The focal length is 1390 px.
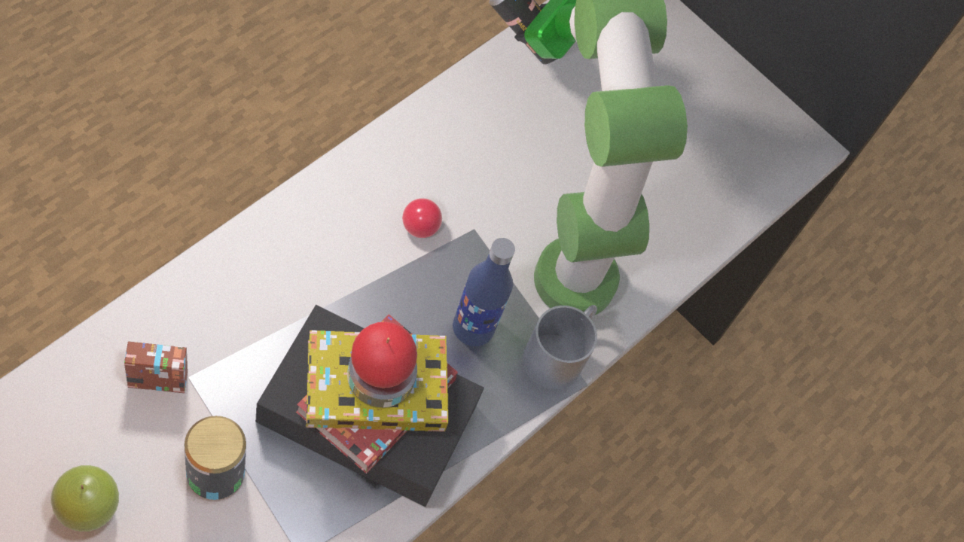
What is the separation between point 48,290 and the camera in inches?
104.00

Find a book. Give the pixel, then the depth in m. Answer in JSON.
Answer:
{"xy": [355, 414], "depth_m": 1.724}

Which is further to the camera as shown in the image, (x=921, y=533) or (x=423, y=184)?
(x=921, y=533)

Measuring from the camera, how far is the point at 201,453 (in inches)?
66.18

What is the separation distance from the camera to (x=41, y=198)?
2728 millimetres

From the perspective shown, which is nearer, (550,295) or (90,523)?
(90,523)

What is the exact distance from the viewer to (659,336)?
2814mm

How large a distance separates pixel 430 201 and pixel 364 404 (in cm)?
36.4

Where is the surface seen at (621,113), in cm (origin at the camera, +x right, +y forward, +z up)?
(16.5, 165.0, 18.7)

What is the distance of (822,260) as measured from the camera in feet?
9.725

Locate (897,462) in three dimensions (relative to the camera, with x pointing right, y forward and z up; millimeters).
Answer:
(826, 2771, -381)

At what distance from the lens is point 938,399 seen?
9.364ft

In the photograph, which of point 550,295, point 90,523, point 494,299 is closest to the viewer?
point 90,523

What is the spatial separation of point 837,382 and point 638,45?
129.2 cm

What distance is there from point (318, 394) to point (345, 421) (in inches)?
1.88

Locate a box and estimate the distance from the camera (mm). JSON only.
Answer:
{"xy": [156, 366], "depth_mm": 1758}

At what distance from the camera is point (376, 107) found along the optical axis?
2.957m

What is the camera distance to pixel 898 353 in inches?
113.74

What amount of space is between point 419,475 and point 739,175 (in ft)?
2.403
